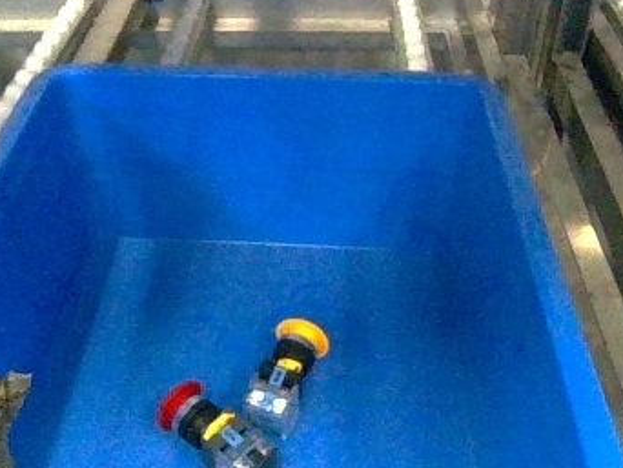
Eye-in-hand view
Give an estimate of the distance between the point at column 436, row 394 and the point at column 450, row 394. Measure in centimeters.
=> 1.0 centimeters.
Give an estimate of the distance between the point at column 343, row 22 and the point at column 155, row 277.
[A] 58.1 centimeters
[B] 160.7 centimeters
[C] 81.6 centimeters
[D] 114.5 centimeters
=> [A]
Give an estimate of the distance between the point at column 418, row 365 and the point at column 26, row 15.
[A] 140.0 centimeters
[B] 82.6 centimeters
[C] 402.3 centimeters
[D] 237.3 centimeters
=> [B]
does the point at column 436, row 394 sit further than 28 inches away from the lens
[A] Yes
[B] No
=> [B]
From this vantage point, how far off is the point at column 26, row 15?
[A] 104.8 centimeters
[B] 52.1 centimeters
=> [A]
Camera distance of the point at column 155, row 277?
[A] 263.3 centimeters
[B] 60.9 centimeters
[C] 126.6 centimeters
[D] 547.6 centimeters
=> [B]
